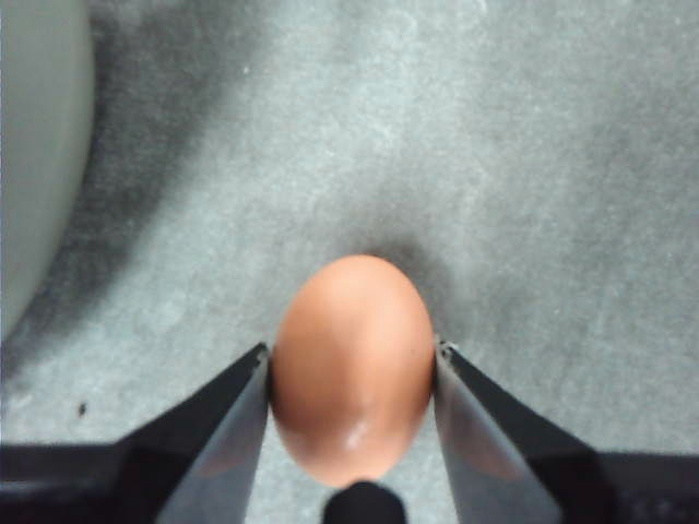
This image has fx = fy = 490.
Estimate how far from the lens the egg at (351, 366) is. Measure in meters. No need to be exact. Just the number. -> 0.11
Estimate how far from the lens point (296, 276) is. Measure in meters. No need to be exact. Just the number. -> 0.16
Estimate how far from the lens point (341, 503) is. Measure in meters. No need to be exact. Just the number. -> 0.13
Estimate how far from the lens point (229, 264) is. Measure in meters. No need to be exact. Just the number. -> 0.16
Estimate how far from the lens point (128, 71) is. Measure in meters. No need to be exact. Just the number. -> 0.17
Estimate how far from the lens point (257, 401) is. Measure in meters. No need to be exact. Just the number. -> 0.11
